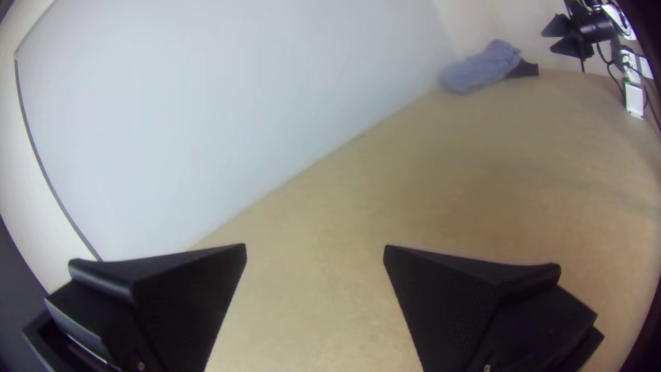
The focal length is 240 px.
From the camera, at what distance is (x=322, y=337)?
0.171 meters

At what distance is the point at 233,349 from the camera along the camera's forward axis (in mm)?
190

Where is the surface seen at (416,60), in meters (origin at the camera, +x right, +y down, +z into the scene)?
(0.325, -0.411, 0.617)

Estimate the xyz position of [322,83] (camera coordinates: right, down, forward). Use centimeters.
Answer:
(2.3, -27.7, 56.8)

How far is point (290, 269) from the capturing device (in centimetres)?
26.5

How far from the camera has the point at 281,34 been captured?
488 mm

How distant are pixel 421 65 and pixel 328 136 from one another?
0.394 meters

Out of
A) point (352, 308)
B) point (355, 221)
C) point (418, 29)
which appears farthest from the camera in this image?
point (418, 29)

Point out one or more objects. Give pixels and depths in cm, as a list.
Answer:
- blue-grey cloth (482,67): 50.6 cm

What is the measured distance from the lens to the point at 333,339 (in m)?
0.164

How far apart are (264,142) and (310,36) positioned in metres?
0.299

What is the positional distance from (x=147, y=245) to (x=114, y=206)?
6.14 inches

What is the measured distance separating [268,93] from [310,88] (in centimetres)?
10.8

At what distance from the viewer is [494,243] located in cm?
15.9

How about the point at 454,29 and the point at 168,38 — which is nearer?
the point at 168,38

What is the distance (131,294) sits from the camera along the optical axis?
1.52 inches

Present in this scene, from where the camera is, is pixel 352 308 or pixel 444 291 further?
pixel 352 308

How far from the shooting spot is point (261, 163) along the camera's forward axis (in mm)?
600
